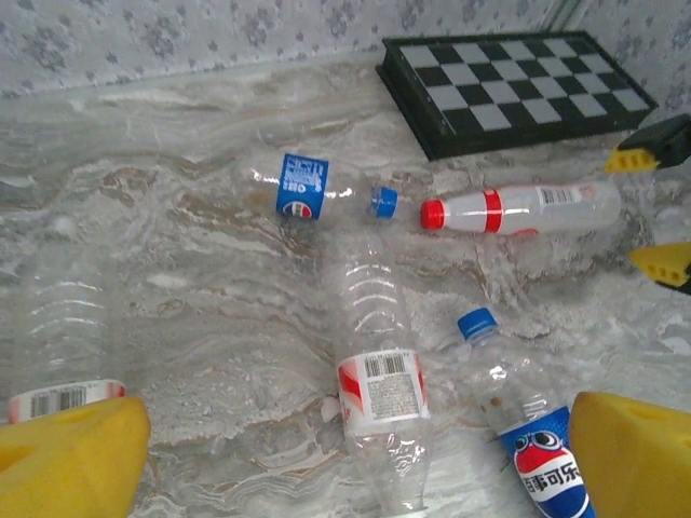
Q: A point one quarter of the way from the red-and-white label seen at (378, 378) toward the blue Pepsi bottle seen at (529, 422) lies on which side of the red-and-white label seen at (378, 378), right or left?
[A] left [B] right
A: B
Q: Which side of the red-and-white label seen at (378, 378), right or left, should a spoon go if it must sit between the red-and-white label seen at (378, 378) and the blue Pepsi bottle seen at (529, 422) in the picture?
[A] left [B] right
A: B
